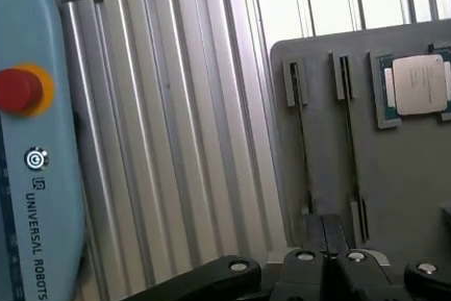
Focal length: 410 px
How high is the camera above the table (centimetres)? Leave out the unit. 32.6
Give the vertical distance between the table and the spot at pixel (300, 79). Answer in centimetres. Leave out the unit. 3.0
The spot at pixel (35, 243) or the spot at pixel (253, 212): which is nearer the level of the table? spot at pixel (253, 212)
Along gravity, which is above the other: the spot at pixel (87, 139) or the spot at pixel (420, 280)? spot at pixel (420, 280)
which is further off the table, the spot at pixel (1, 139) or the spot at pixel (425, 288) spot at pixel (425, 288)
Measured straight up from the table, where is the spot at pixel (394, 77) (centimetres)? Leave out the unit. 2.3
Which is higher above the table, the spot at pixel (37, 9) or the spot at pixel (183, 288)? spot at pixel (183, 288)
